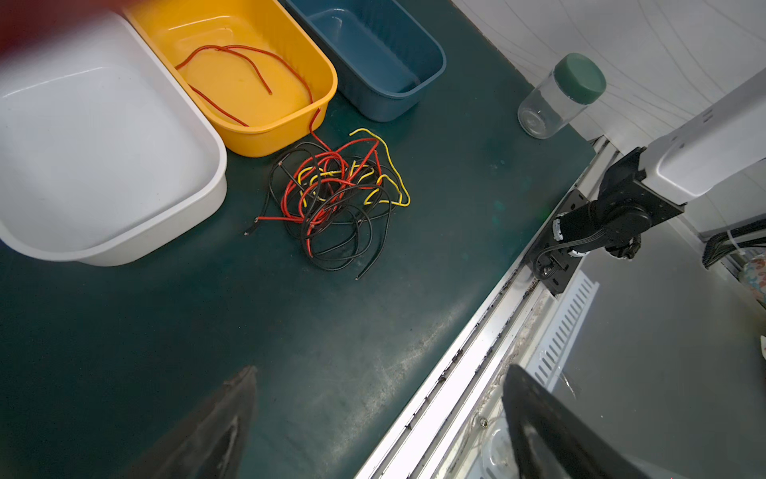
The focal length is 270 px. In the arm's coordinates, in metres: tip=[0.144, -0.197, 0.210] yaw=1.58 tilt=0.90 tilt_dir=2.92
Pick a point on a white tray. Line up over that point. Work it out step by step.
White tray: pixel (113, 152)
Where the gripper would land: (319, 364)
Error right in the picture ~ -0.235 m
Error up in the picture ~ 0.198 m
Picture right, in the arm's axes = (cos(yaw), sin(yaw)) = (cos(1.58), sin(1.58)) = (-0.009, 1.000)
Picture up, in the arm's axes = (-sin(yaw), cos(yaw)) = (-1.000, -0.009)
Move = error right * picture right + error up * picture up = -0.235 * (-0.009, 1.000) + 0.198 * (-1.000, -0.009) = (-0.196, -0.237) m
Goal = tip + move = (0.144, -0.197) + (-0.196, -0.237) = (-0.052, -0.434) m
Length of the move = sqrt((-0.196)**2 + (-0.237)**2) = 0.308 m
Already lined up (within 0.02 m)? 0.308 >= 0.02, so no
